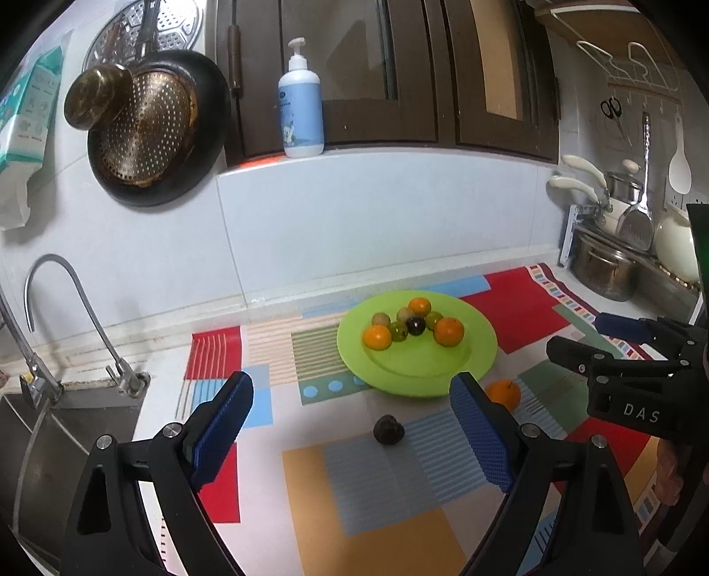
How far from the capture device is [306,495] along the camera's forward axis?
0.649 feet

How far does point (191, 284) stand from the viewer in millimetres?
366

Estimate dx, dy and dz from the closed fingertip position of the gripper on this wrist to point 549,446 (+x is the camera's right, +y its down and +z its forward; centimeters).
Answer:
(6.0, 0.9, -7.4)

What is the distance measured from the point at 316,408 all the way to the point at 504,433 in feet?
0.819

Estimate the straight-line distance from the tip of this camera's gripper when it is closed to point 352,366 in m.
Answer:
0.188

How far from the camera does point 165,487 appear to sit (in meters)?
0.044

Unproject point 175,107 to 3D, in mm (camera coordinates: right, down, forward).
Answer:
(-203, -223, 204)

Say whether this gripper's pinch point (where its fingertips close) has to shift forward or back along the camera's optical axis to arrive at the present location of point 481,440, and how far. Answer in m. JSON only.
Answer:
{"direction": "back", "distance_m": 0.055}

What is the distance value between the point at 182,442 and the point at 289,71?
1.368ft

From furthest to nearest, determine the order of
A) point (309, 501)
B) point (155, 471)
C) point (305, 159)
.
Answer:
point (305, 159), point (309, 501), point (155, 471)

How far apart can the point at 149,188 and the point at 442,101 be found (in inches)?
19.20

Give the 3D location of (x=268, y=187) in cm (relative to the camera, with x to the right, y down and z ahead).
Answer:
(-11.2, -15.3, 33.1)

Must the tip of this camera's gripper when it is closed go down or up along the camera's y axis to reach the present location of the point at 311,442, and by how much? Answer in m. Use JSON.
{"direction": "down", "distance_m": 0.109}

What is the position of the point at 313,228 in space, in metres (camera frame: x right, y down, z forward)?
(-0.055, -0.103, 0.378)

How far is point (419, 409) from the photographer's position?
0.274 m

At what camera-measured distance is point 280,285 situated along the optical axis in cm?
40.8

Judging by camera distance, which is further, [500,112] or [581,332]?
[500,112]

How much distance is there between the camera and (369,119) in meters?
0.372

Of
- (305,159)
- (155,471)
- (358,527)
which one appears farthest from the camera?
(305,159)

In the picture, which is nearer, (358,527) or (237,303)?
(358,527)

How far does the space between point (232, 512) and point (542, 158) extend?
0.848 metres

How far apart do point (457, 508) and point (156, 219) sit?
0.491 metres

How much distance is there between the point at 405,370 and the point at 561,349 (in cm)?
20.8

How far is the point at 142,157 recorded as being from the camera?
0.222 meters

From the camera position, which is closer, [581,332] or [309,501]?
[309,501]

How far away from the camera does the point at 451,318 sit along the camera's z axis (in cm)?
34.4

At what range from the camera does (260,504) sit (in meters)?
0.187
